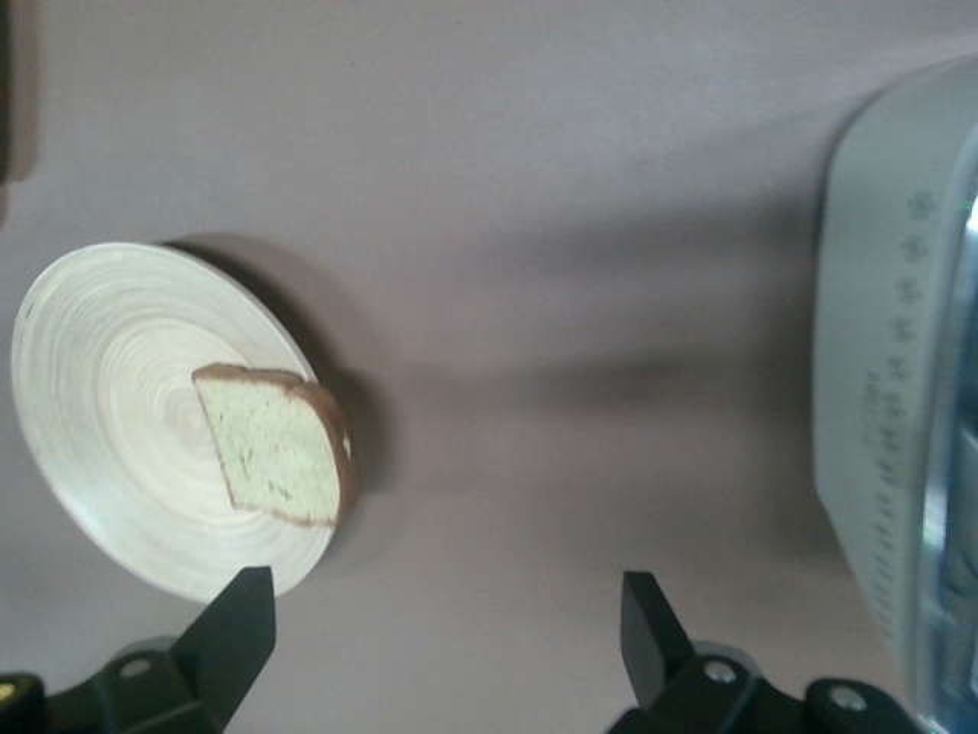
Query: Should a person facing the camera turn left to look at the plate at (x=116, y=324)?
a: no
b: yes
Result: a
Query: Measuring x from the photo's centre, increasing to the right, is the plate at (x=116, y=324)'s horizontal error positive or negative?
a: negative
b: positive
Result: a
